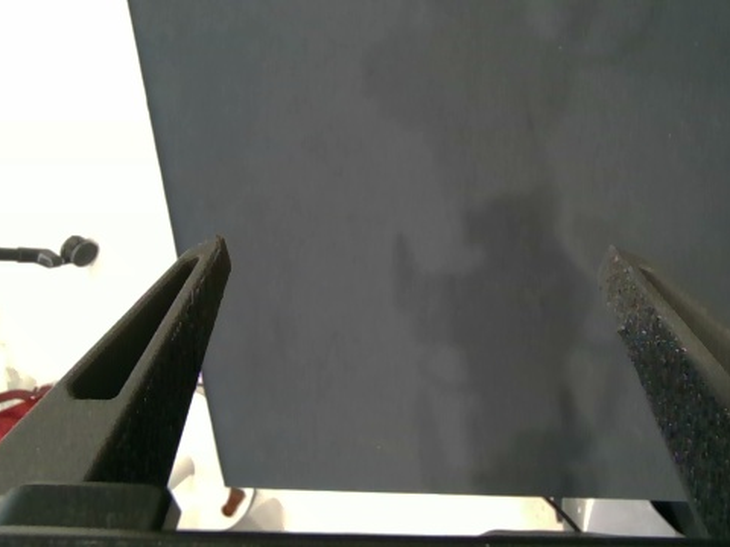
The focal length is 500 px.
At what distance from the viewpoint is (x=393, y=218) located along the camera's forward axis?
1.128 ft

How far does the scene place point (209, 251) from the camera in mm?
115

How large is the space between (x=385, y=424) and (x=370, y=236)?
5.59 inches

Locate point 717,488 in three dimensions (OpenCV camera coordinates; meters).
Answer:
(0.057, 0.035, 0.078)

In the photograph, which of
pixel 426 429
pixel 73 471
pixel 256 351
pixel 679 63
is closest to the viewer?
pixel 73 471

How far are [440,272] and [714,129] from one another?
18.4 centimetres

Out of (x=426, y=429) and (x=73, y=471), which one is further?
(x=426, y=429)

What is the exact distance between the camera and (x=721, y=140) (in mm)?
283

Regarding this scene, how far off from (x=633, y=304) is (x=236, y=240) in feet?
1.034

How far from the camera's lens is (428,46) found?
1.045 ft

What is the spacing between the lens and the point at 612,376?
32.1 cm

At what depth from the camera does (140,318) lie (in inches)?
3.63

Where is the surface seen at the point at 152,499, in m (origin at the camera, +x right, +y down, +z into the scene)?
(-0.028, 0.029, 0.064)

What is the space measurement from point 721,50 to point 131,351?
340 mm

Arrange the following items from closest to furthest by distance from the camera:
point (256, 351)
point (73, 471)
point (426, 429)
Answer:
point (73, 471), point (426, 429), point (256, 351)

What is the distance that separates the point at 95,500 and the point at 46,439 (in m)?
0.014

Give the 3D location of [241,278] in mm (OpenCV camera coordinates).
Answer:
(-96, 4, 383)

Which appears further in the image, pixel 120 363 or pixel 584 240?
pixel 584 240

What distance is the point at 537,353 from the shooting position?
33.2 cm

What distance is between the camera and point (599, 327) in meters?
0.318

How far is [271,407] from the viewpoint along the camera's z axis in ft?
1.298

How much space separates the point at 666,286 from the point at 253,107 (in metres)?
0.316

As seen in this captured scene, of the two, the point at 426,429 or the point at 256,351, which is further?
the point at 256,351
